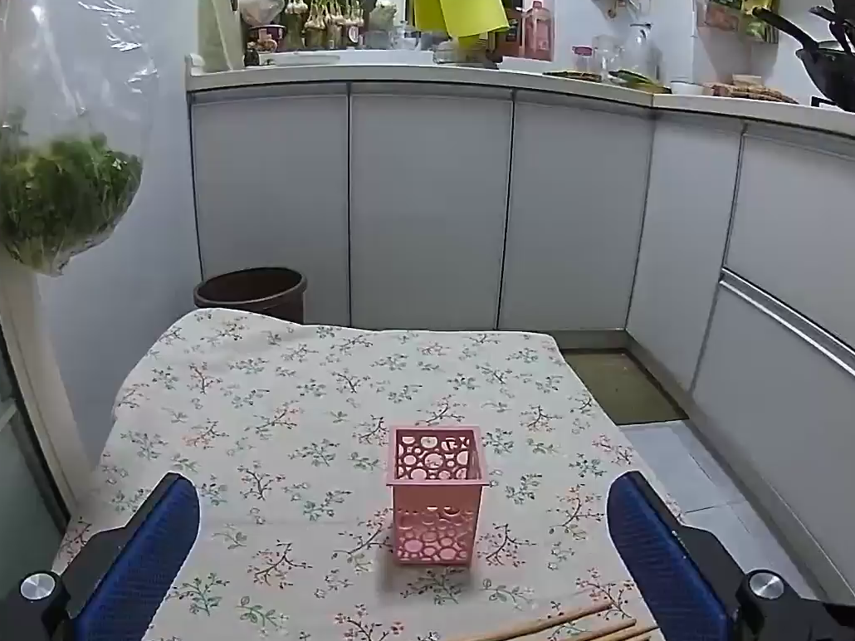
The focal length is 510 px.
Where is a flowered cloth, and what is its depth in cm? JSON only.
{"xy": [274, 416], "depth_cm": 60.1}
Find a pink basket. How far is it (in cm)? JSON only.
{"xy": [436, 524], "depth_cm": 38.8}
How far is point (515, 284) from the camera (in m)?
1.347
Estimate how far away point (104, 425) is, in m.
0.741
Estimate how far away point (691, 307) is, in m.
1.077
